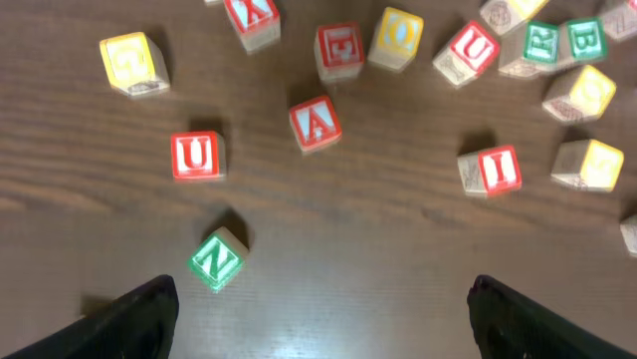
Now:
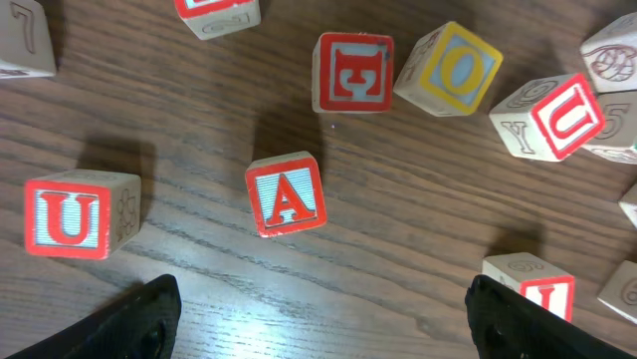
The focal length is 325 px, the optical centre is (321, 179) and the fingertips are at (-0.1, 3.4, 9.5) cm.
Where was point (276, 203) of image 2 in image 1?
[310, 125]
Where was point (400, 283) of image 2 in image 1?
[403, 185]
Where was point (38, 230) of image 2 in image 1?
[179, 162]
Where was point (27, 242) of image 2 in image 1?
[174, 171]
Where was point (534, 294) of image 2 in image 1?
[490, 162]
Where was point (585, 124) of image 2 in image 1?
[486, 47]
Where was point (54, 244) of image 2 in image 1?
[188, 170]
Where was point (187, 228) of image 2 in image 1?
[255, 167]
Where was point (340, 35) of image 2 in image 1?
[328, 26]
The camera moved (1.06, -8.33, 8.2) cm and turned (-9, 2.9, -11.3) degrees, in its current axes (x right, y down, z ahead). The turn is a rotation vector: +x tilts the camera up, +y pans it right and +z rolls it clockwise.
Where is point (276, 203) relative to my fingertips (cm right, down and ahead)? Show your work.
Match in image 1: (310, 125)
Lens distortion: small
Corrected for the turn = (310, 125) rotated by (9, -2.9, 11.3) degrees = (309, 68)
Parallax in y = 68 - 203 = -135 px
Pixels from centre = 68 - 179 = -111 px
Depth = (focal length * move down - pixels from centre * move ahead) / parallax = (325 * (-8.33) - (-111) * 8.2) / (-135) = (-2707.25 - (-910.2)) / (-135) = -1797.05 / (-135) = 13.3 cm
Right of the camera = (x - centre x) * depth / focal length = (276 - 321) * 13.3 / 325 = -1.8 cm
Down from the camera = (y - centre y) * depth / focal length = (203 - 179) * 13.3 / 325 = 1.0 cm
From the fingertips = (right, down, depth) - fingertips = (-1.8, 1.0, 13.3) - (-0.1, 3.4, 9.5) = (-1.7, -2.4, 3.8) cm
Would the fingertips close on that exact spot? no
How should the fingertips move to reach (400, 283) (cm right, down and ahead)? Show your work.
Match in image 1: (403, 185)
Lens distortion: small
Corrected for the turn = (403, 185) rotated by (9, -2.9, 11.3) degrees = (388, 149)
Parallax in y = 149 - 283 = -134 px
Pixels from centre = 149 - 179 = -30 px
Depth = (focal length * move down - pixels from centre * move ahead) / parallax = (325 * (-8.33) - (-30) * 8.2) / (-134) = (-2707.25 - (-246)) / (-134) = -2461.25 / (-134) = 18.4 cm
Right of the camera = (x - centre x) * depth / focal length = (400 - 321) * 18.4 / 325 = 4.5 cm
Down from the camera = (y - centre y) * depth / focal length = (283 - 179) * 18.4 / 325 = 5.9 cm
From the fingertips = (right, down, depth) - fingertips = (4.5, 5.9, 18.4) - (-0.1, 3.4, 9.5) = (4.6, 2.5, 8.9) cm
Would the fingertips close on that exact spot? no
